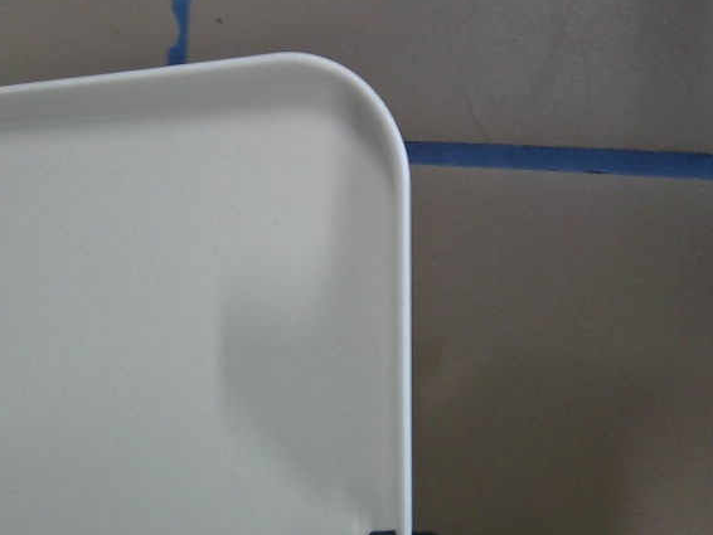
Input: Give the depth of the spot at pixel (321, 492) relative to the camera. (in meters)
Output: Approx. 0.211 m
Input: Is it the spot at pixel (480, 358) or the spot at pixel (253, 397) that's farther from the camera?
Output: The spot at pixel (480, 358)
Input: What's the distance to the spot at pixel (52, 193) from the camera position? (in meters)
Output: Approx. 0.232 m
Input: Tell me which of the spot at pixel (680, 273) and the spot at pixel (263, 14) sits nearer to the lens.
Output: The spot at pixel (680, 273)
